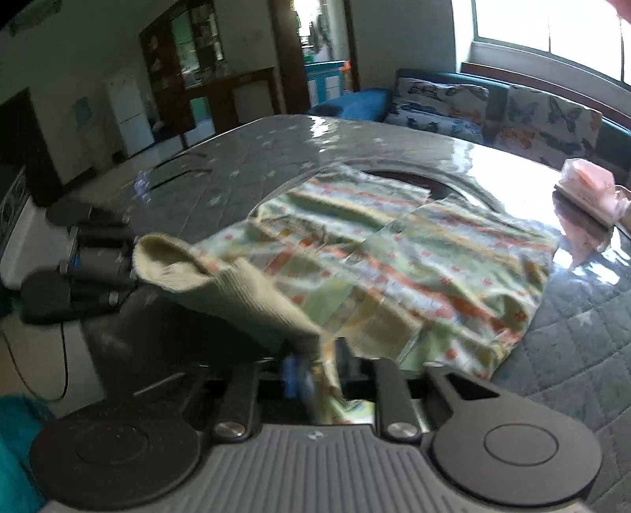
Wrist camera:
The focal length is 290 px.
depth of the surface at (441, 311)
In inches, please. Digits only.
8.3
how far is the surface at (549, 371) from the surface at (403, 212) in real life
In inches, please. Digits only.
9.2
Depth-wise, how much farther is the surface at (542, 118) than the surface at (403, 212) in inches? Digits only.
29.9
What depth would a depth sensor at the camera report for the surface at (364, 269) in inches? Digits only.
10.2
Depth to the surface at (406, 216), please. In inches, please. Digits only.
12.4
